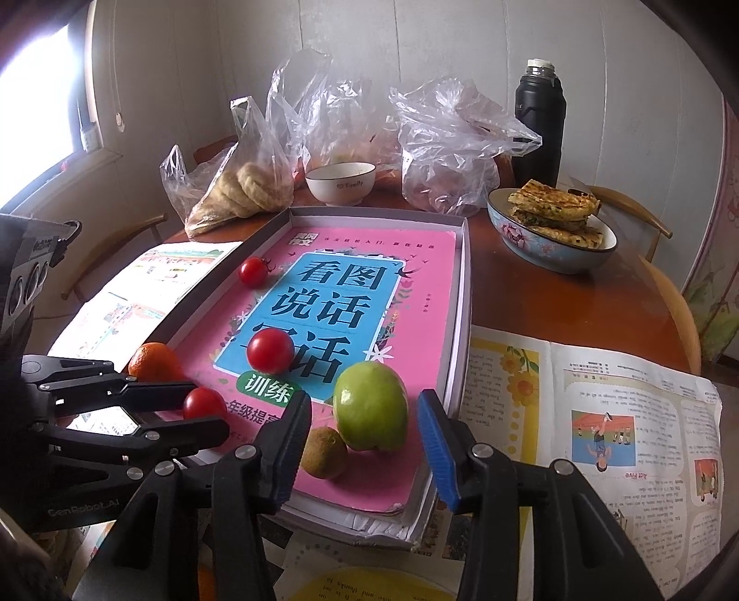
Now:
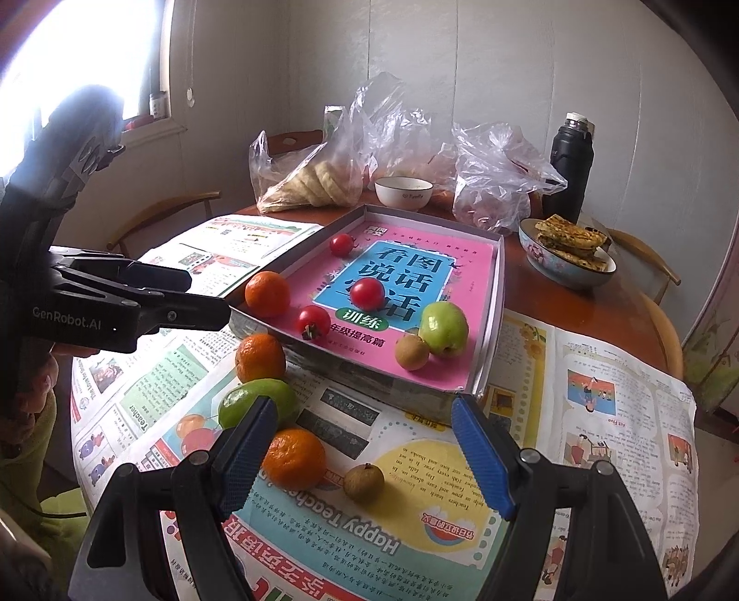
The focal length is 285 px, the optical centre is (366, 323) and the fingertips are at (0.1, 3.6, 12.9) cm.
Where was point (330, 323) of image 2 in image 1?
[224, 405]
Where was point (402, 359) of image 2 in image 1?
[309, 469]
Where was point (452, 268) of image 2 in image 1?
[400, 277]
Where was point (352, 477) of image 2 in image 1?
out of view
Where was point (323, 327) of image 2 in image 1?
[214, 413]
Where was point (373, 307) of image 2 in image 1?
[281, 368]
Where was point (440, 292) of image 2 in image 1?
[379, 323]
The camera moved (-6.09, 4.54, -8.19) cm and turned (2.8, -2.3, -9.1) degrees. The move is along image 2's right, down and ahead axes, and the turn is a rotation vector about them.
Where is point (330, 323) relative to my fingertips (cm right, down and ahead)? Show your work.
Same point in image 1: (224, 405)
Lens distortion: too large to triangulate
Estimated depth ≈ 23.0 cm
Right of the camera = (x - centre x) × depth / focal length = (330 - 366) × 23.0 / 285 = -2.9 cm
Down from the camera = (y - centre y) × depth / focal length = (323 - 323) × 23.0 / 285 = 0.0 cm
Offset = (right, down, depth) - fingertips = (-2.9, 0.0, 23.0) - (0.1, 3.6, 12.9) = (-3.0, -3.6, 10.1) cm
If I closed now, would that point be between the fingertips? no
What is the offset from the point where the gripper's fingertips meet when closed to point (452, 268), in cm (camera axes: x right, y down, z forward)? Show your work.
Same point in image 1: (400, 277)
Lens distortion: too large to triangulate
Estimated depth ≈ 34.0 cm
Right of the camera ≈ 10.8 cm
Down from the camera ≈ -6.9 cm
Offset = (right, down, depth) - fingertips = (10.8, -6.9, 34.0) - (0.1, 3.6, 12.9) = (10.7, -10.5, 21.1) cm
If I closed now, would that point be between the fingertips? no
